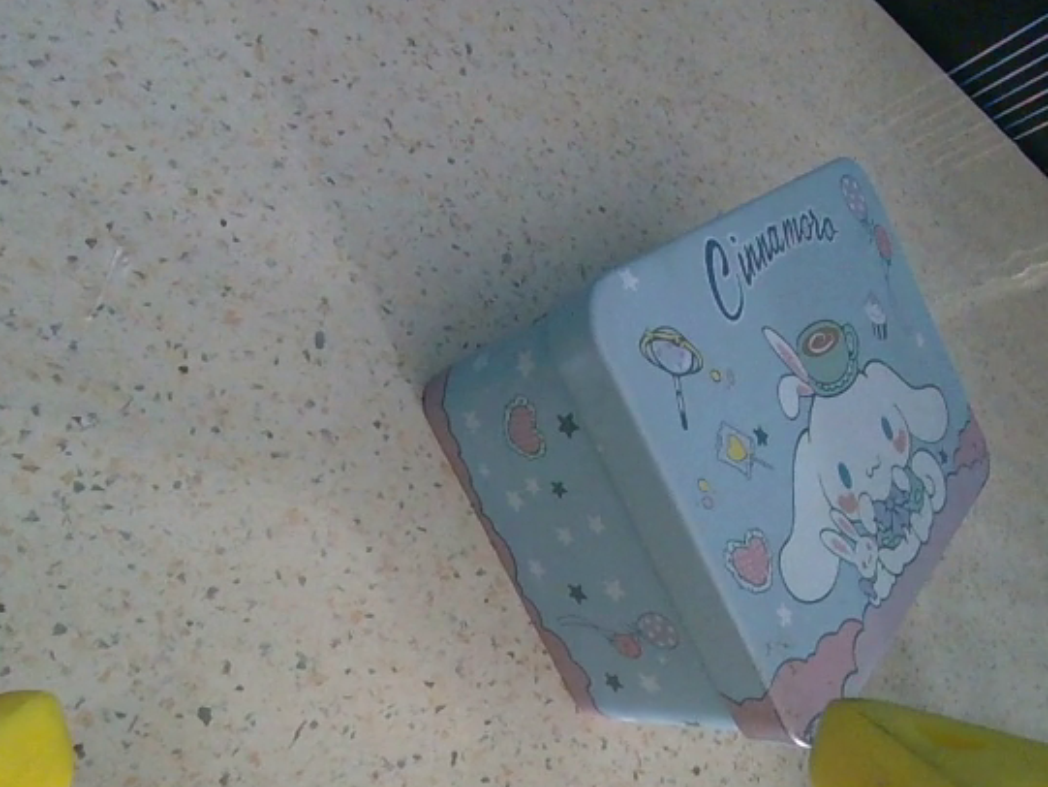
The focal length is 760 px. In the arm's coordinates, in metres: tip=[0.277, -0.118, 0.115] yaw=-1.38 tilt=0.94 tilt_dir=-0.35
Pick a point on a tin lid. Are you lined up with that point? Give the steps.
Tin lid: at (801, 460)
Where the gripper would land if lowered vertically: (184, 710)
Gap right in the picture ≈ 0.139 m
Gap up in the picture ≈ 0.066 m
Picture right, in the arm's axes = (cos(yaw), sin(yaw)) = (cos(-1.38), sin(-1.38)) = (0.190, -0.982)
Picture up, in the arm's axes = (-sin(yaw), cos(yaw)) = (0.982, 0.190)
Move = gap right × picture right + gap up × picture up = 0.139 × (0.190, -0.982) + 0.066 × (0.982, 0.190) = (0.091, -0.124) m
New position = tip + move = (0.277, -0.118) + (0.091, -0.124) = (0.368, -0.242) m
Length of the move = √(0.091² + (-0.124)²) = 0.154 m
Lined up (within 0.02 m)? 0.154 ≥ 0.02, so no
